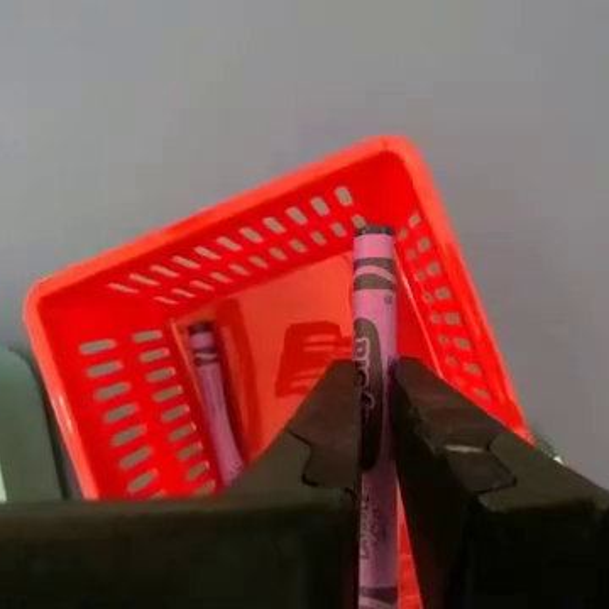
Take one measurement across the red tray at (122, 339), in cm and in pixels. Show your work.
True size ≈ 11.3 cm
Edges: (62, 433), (471, 282)
Apparent size = √((471 - 62)² + (433 - 282)²) = 436 px
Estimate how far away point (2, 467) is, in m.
0.173
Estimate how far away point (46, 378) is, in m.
0.147
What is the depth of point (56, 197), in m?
0.207
